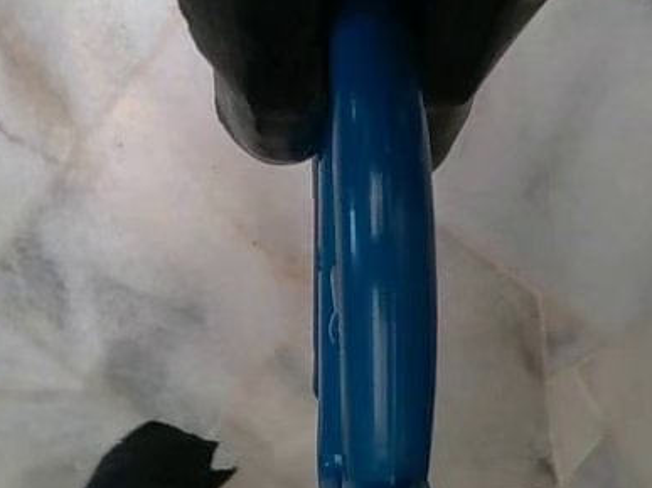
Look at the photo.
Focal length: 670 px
* **camera depth of the spot at pixel (263, 416):** 26.6 inches.
* **nearer of the spot at pixel (186, 86) and the spot at pixel (336, 86):** The spot at pixel (336, 86).
* **nearer item, the spot at pixel (386, 22) vs the spot at pixel (634, 372):** The spot at pixel (386, 22).
